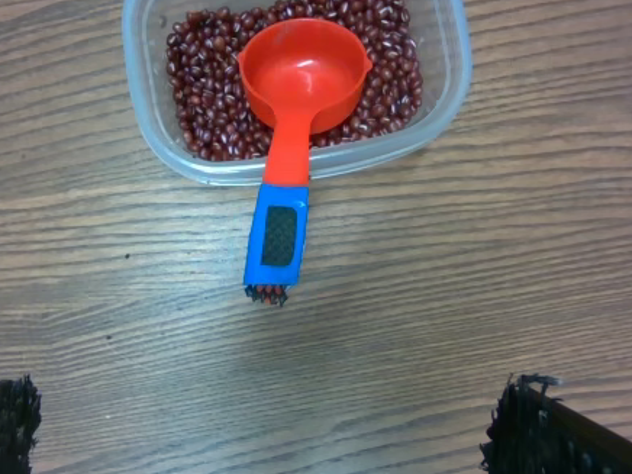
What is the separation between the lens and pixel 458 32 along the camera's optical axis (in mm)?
224

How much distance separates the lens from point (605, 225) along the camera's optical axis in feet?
1.013

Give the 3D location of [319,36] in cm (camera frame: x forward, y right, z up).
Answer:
(25.6, 0.2, 10.9)

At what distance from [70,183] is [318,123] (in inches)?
6.39

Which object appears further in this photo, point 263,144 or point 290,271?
point 263,144

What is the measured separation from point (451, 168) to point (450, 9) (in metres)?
0.101

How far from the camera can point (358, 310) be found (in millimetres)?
295

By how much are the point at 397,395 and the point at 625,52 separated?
0.256 meters

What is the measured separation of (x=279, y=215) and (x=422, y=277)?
132 millimetres

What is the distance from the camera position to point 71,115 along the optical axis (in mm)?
279

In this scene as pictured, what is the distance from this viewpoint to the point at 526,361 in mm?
304

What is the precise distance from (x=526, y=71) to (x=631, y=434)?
0.234m

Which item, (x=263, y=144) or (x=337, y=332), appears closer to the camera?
(x=263, y=144)

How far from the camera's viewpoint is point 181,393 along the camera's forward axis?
11.22 inches

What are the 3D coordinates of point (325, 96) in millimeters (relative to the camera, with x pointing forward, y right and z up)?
(259, 5, 77)

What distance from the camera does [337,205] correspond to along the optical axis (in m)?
0.294

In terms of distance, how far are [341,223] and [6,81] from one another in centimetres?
22.8

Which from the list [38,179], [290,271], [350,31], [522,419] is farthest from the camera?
[38,179]

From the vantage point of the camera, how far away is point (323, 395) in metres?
0.293

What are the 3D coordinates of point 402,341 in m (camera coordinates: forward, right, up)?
(0.297, 0.052, -0.064)

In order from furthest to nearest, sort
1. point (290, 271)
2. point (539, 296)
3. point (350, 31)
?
point (539, 296) → point (350, 31) → point (290, 271)

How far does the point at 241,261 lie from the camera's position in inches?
11.36

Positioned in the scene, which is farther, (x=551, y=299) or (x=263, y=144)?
(x=551, y=299)
